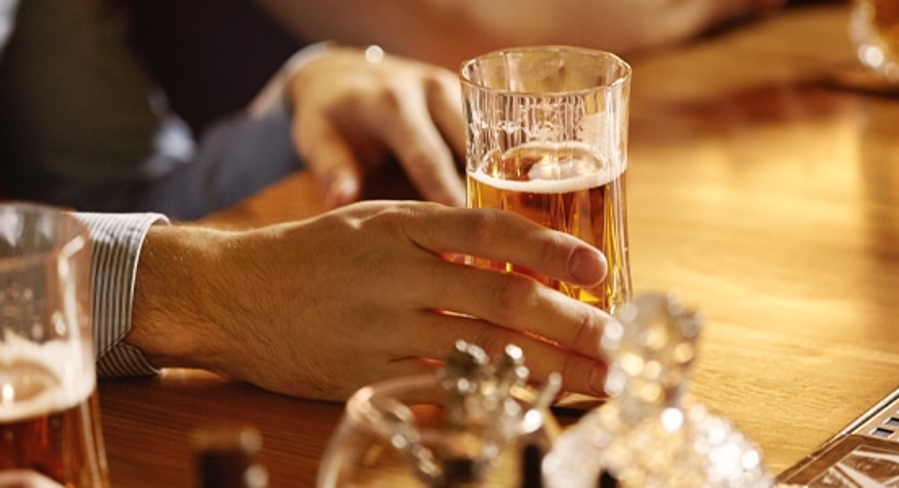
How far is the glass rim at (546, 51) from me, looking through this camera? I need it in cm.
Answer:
105.9 cm
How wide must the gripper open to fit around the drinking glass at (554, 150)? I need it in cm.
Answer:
7.9 cm
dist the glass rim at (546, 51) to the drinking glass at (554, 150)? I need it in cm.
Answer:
6.9 cm
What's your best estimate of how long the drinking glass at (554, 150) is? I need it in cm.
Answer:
13.2 cm
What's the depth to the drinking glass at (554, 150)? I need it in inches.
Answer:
39.9 in
